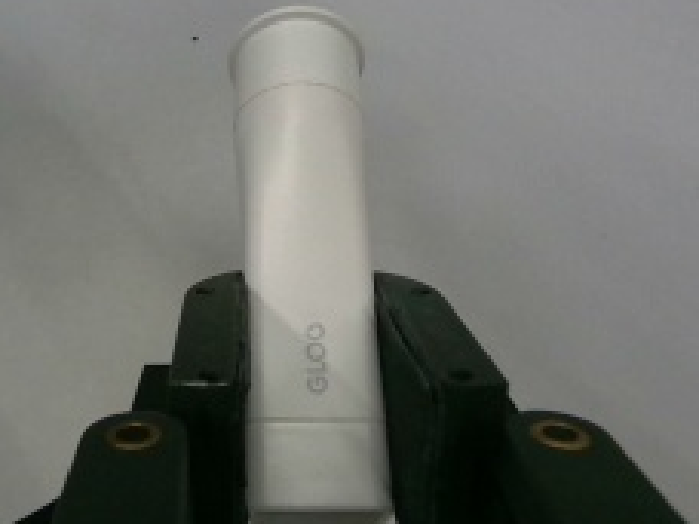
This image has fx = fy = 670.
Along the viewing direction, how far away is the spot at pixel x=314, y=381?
80 millimetres
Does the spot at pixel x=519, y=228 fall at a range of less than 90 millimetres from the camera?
no
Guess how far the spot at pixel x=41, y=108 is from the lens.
210 millimetres
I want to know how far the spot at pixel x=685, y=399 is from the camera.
161 millimetres
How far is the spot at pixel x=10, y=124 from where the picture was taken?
205 millimetres
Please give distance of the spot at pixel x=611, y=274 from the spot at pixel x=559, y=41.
89 millimetres
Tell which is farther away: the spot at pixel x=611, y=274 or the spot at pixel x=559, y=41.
the spot at pixel x=559, y=41
